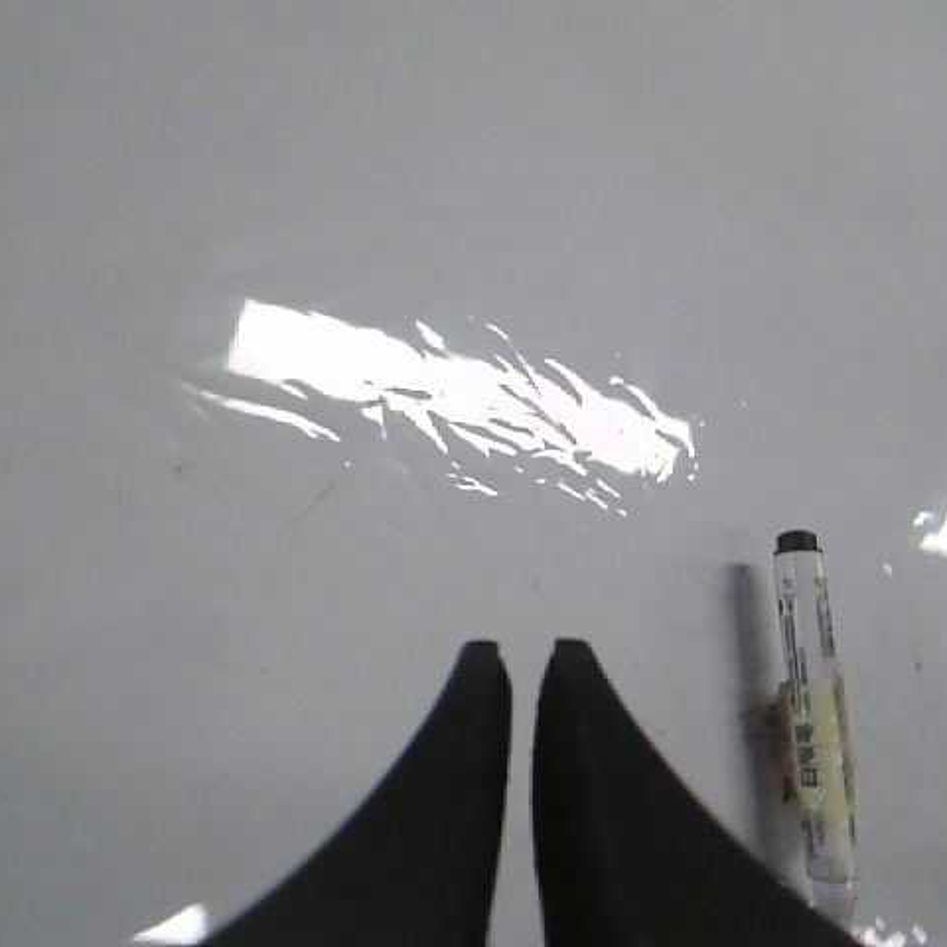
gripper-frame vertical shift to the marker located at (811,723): 12.2 centimetres down
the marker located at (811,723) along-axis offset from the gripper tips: 15.9 centimetres
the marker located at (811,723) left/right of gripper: Right
